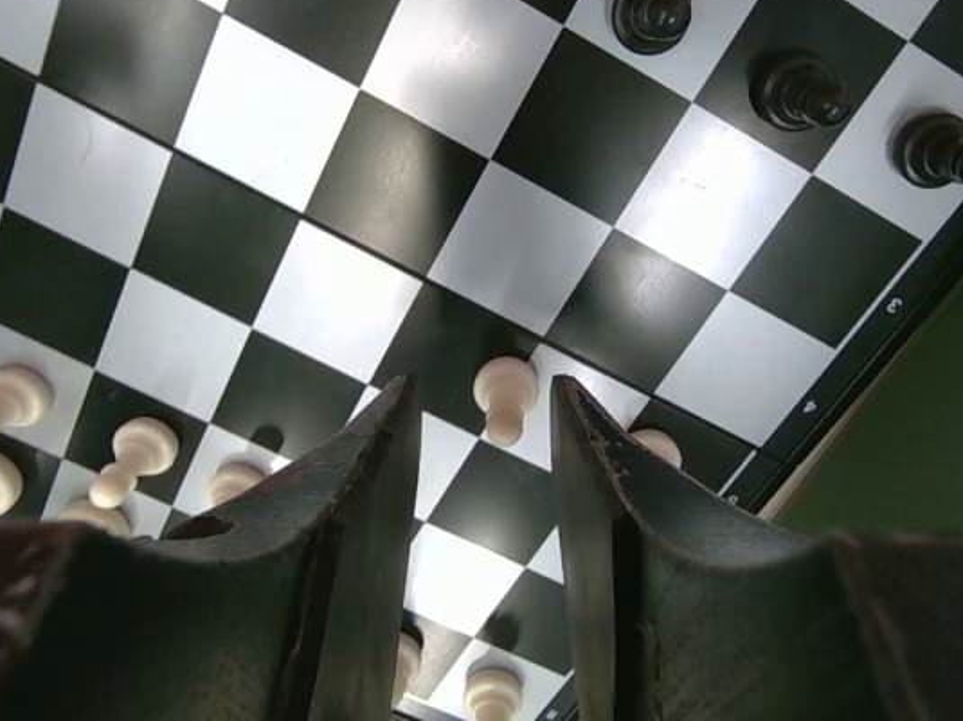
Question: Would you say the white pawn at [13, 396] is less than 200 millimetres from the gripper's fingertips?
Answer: Yep.

